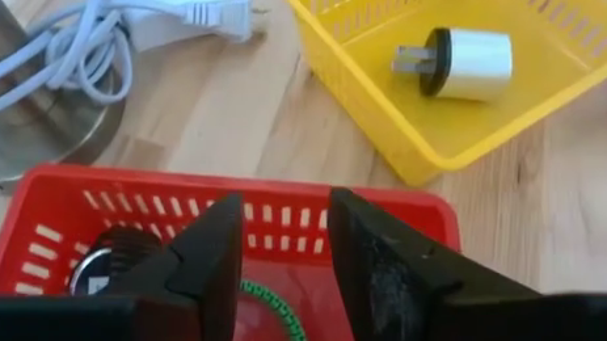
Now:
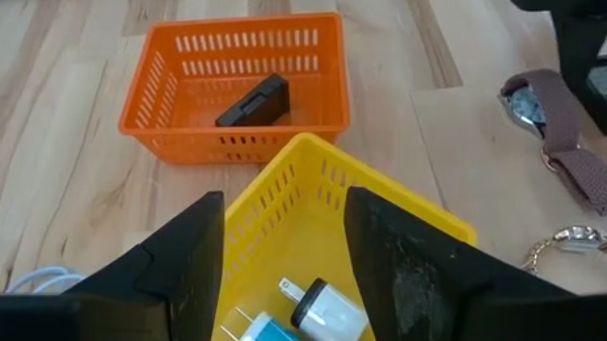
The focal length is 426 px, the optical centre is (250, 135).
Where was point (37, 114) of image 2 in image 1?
out of view
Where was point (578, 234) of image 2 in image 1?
out of view
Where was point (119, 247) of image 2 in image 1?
out of view
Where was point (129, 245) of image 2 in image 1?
out of view
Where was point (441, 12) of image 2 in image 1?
out of view
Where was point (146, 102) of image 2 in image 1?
out of view
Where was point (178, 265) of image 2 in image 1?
on the gripper
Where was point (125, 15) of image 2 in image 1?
out of view
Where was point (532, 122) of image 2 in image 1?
out of view
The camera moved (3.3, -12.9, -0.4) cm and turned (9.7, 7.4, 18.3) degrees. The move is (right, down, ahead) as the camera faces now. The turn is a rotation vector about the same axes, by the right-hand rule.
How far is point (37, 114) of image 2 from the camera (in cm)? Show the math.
In image 1: out of view, so can't triangulate
Depth by eye ≈ 38.6 cm
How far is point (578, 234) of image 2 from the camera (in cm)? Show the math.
In image 1: out of view, so can't triangulate
Depth by eye ≈ 24.1 cm
